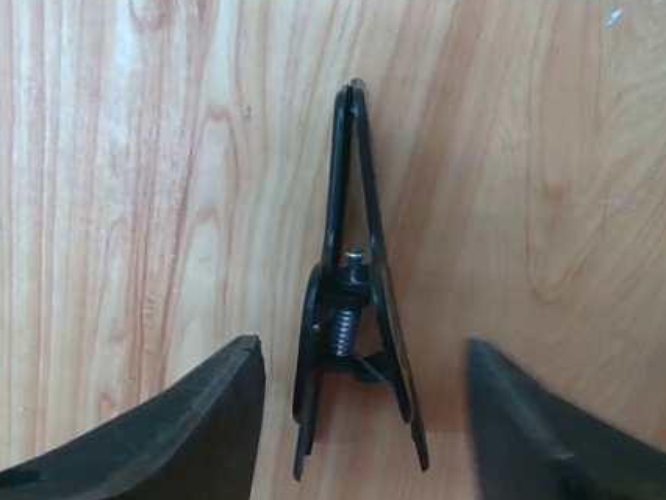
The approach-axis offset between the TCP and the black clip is 1.8 centimetres.
